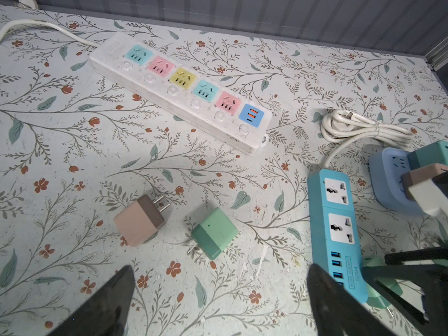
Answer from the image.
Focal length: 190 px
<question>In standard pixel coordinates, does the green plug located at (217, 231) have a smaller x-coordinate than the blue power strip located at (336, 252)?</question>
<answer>yes</answer>
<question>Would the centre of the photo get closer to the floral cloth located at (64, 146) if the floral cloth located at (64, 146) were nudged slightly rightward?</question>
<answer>yes</answer>
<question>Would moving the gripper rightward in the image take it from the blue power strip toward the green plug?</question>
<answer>no</answer>
